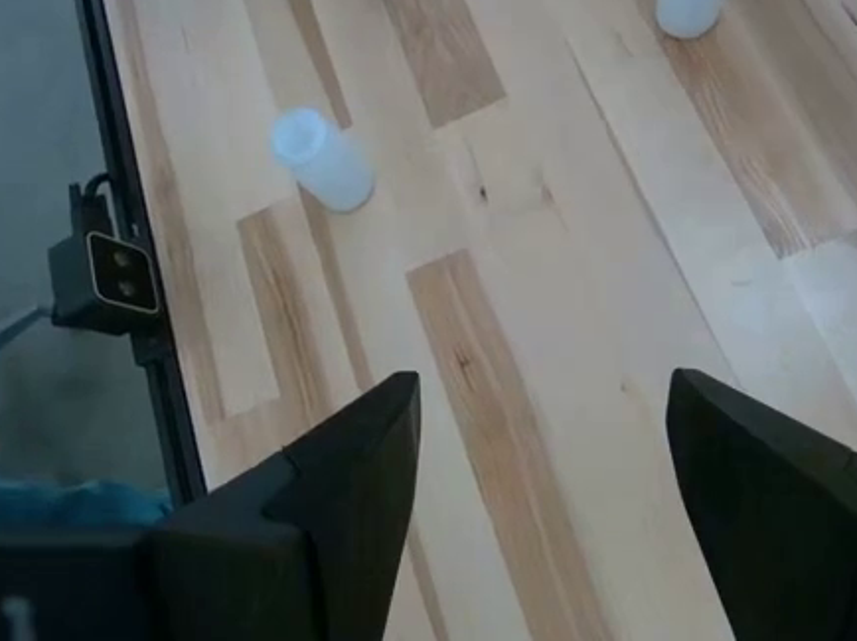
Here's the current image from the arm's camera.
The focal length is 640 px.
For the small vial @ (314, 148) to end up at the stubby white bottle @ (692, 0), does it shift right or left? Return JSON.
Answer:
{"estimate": "right"}
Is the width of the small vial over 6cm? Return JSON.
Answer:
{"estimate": false}
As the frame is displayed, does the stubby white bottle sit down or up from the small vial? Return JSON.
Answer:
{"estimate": "up"}
